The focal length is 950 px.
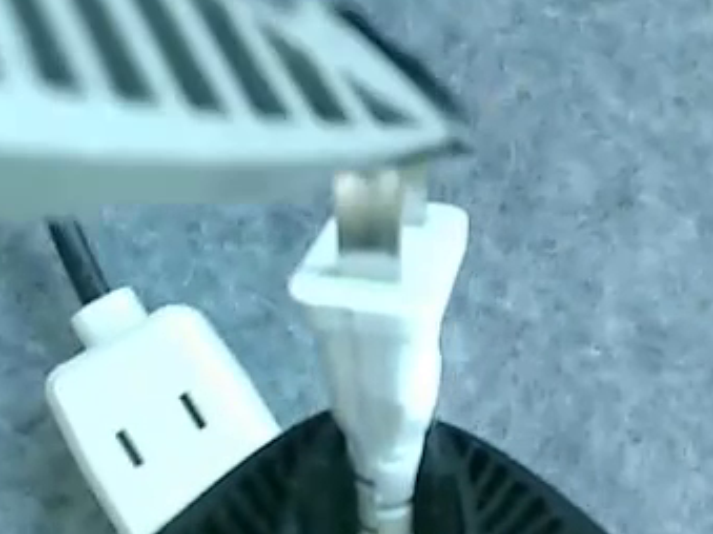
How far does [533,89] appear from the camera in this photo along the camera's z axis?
0.185 m

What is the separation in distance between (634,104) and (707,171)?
20 millimetres

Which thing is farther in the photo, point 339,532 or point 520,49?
point 520,49

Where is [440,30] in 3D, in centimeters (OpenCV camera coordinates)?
(1.7, -4.7, 18.6)

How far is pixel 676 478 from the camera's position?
0.178 meters

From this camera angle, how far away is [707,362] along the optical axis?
7.06 inches

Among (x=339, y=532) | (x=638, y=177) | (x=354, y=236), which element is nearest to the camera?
(x=354, y=236)

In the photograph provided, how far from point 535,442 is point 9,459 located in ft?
0.318

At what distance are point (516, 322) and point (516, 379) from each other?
0.036 ft

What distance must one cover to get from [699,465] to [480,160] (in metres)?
0.073

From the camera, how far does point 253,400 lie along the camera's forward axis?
0.550 feet

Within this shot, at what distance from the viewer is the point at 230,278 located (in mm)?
183

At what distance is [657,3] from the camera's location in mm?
186

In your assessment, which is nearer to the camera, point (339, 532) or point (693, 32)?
point (339, 532)

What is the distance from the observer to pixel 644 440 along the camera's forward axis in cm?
17.9

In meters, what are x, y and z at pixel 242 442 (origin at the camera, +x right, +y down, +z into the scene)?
(-0.019, 0.030, 0.163)

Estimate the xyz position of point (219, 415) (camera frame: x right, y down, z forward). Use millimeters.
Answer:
(-23, 25, 163)

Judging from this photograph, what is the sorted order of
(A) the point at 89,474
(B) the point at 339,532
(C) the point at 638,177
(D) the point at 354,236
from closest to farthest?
1. (D) the point at 354,236
2. (B) the point at 339,532
3. (A) the point at 89,474
4. (C) the point at 638,177

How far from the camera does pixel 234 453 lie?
0.532 feet

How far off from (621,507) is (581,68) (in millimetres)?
86

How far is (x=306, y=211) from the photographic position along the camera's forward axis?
0.184 metres
